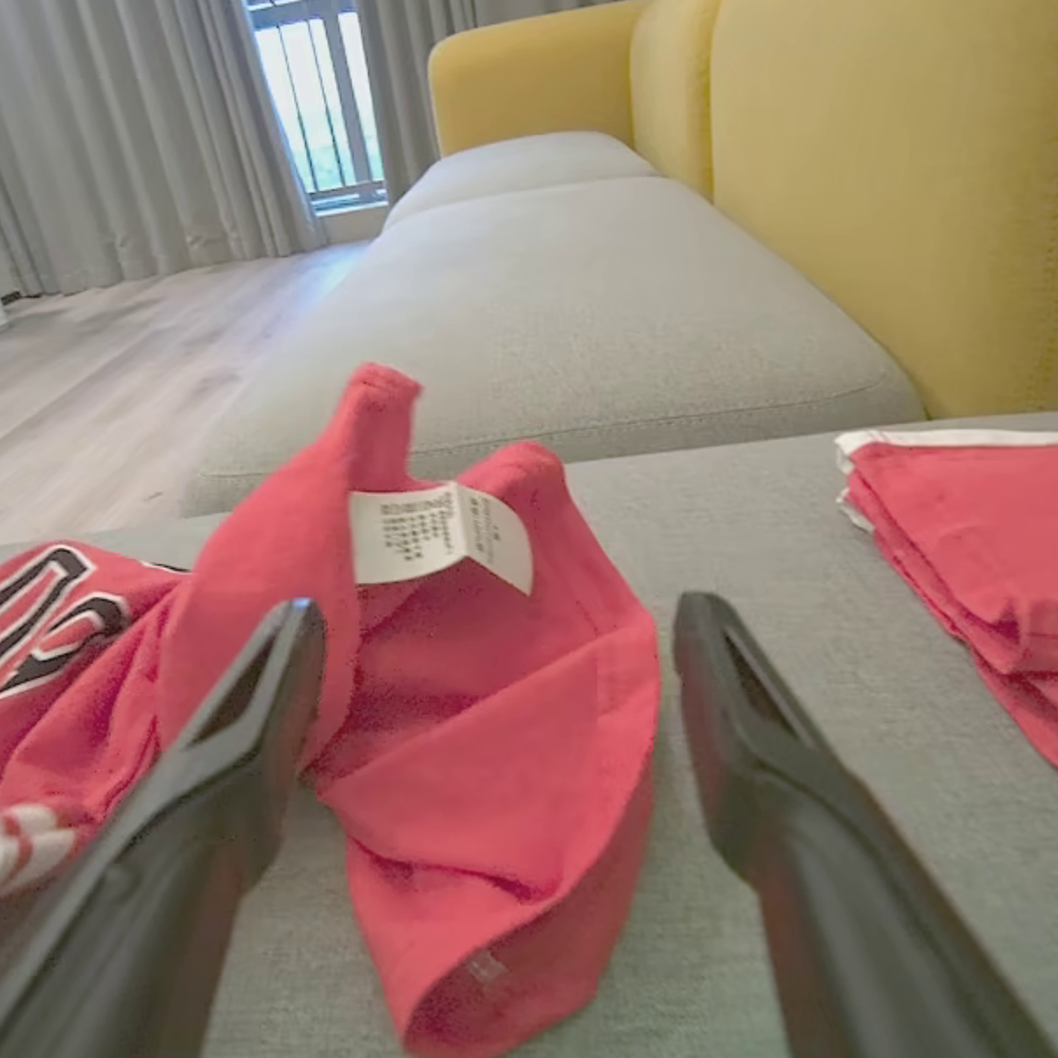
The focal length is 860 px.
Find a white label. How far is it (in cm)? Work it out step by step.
Pixel: (435, 526)
Opposite edges: (438, 570), (443, 486)
Apparent span = √((443 − 438)² + (570 − 486)²) = 84 px
Physical span ≈ 2.4 cm
Distance = focal length × physical span ÷ apparent span = 860 × 2.4 ÷ 84 = 24.6 cm
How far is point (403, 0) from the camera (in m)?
3.206
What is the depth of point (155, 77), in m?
3.390
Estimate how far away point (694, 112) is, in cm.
151.9
